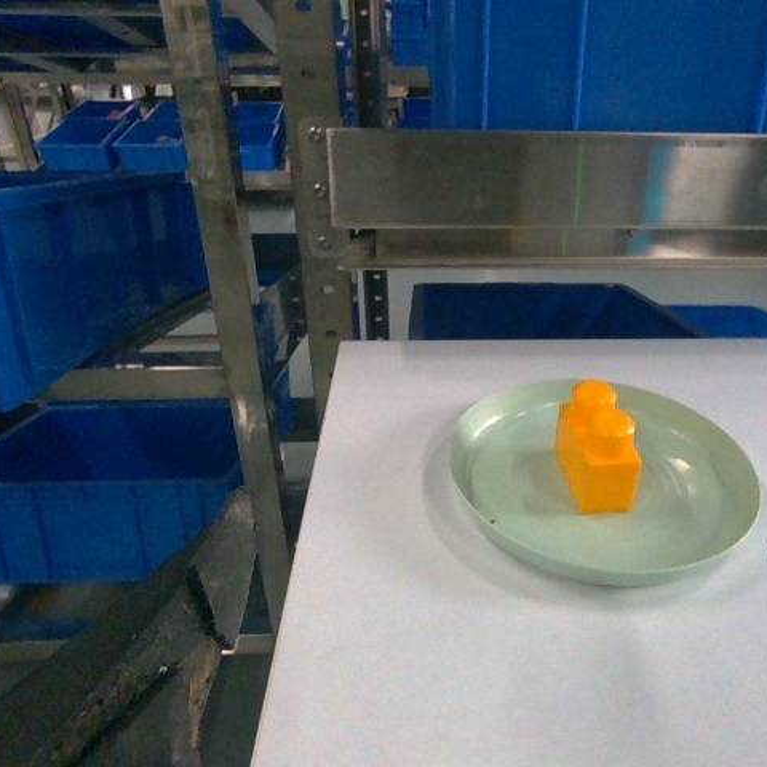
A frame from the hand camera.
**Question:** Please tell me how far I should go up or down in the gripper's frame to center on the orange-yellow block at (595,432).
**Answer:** down by 12.4cm

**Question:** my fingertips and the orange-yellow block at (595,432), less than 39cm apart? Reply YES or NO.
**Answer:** YES

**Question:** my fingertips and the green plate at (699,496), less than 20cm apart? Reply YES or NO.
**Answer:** NO

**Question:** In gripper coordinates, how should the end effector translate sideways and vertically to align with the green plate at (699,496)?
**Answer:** right by 13.6cm, then down by 17.3cm

